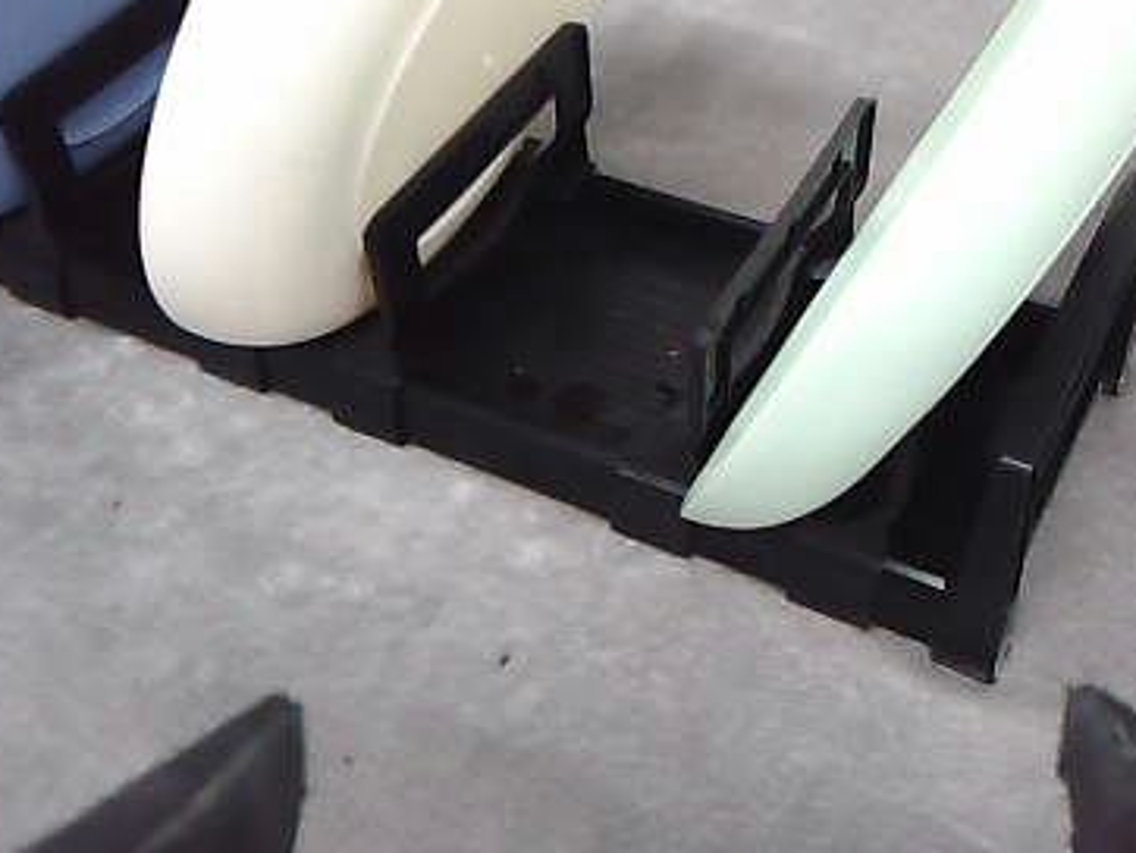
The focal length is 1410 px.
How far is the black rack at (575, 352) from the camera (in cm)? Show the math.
Physical size ~ 12.9 cm
Edges: (418, 444), (581, 29)
Size in the image = sqrt((581 - 418)**2 + (444 - 29)**2) = 446 px
Distance = focal length * physical size / size in the image = 1410 * 12.9 / 446 = 40.8 cm
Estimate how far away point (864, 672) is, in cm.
34.4
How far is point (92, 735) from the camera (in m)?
0.340
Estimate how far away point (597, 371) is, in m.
0.410
